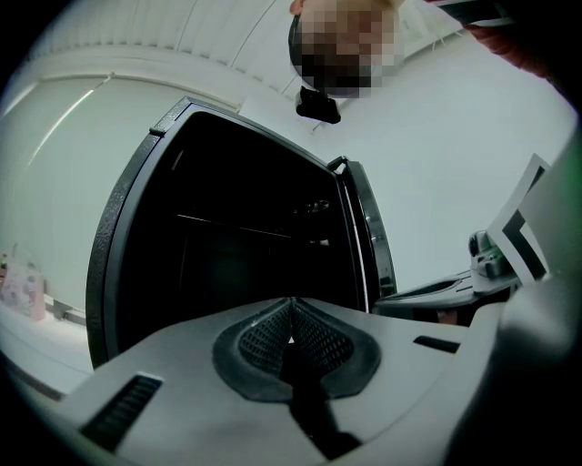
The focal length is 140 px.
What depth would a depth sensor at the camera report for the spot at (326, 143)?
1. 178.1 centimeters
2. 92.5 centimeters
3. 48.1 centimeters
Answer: 1.
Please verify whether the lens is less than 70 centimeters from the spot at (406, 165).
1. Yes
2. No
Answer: 2.
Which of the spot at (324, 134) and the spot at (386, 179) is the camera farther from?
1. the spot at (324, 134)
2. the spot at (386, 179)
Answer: 1.
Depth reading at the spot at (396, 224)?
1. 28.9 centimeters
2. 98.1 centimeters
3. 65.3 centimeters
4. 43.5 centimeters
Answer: 2.
